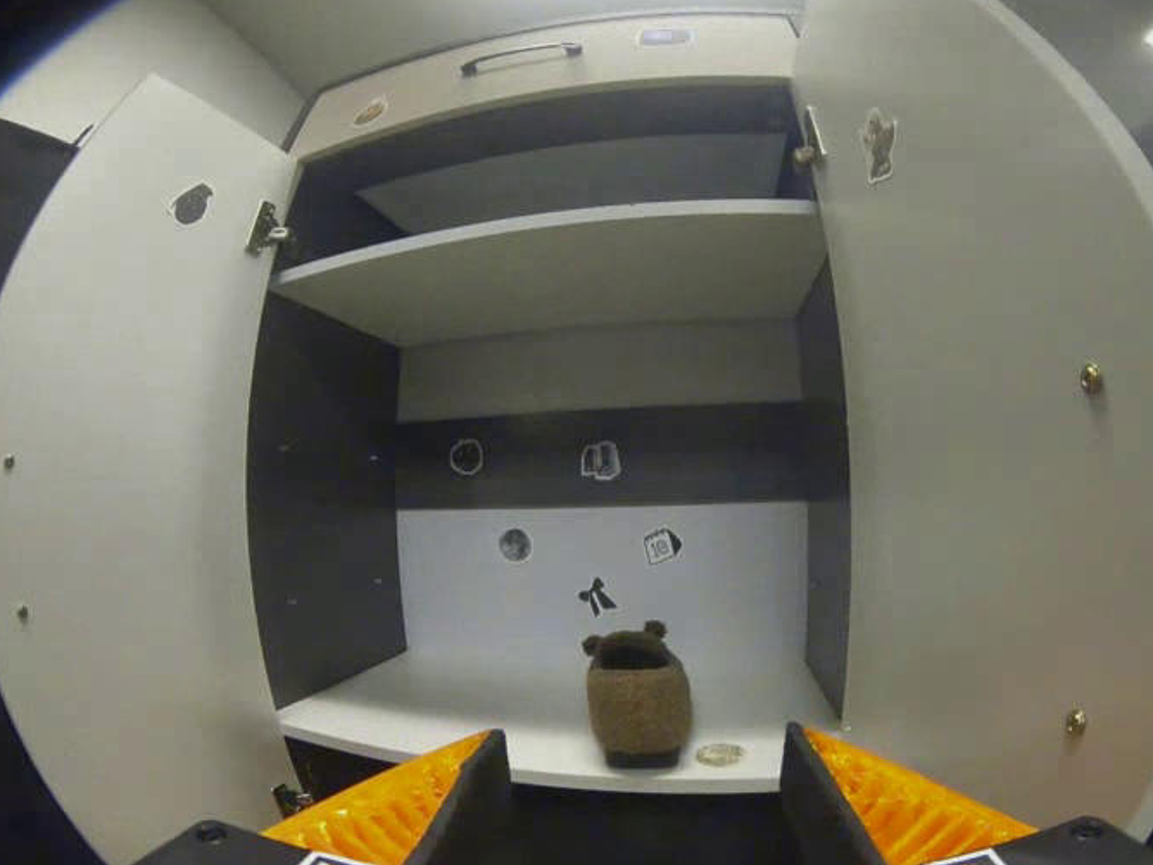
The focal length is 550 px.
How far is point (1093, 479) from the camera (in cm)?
10.7
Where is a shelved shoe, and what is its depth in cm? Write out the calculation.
Location: (637, 696)
Edges: (586, 701), (691, 692)
Size in the image = sqrt((691 - 586)**2 + (701 - 692)**2) = 105 px
True size ~ 7.7 cm
Depth = focal length * true size / size in the image = 550 * 7.7 / 105 = 40.3 cm
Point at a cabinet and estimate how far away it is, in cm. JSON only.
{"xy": [575, 263], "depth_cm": 43.1}
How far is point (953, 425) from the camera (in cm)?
18.7
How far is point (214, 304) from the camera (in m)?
0.305
